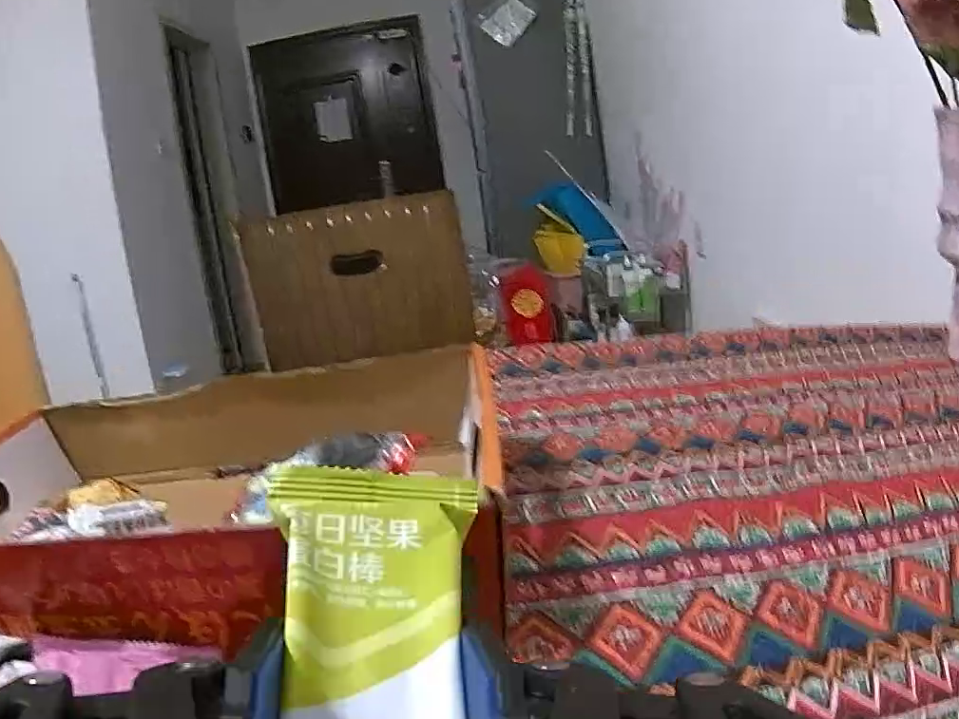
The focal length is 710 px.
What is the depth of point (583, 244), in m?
2.428
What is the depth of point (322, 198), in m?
4.607
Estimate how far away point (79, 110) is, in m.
2.417
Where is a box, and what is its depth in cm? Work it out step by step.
Location: (363, 279)
Opposite edges: (253, 297), (465, 264)
Size in pixels = √((465 - 253)² + (297 - 264)²) = 215 px
True size ≈ 36.9 cm
Distance from the camera = focal length × true size / size in pixels = 710 × 36.9 / 215 = 121.9 cm
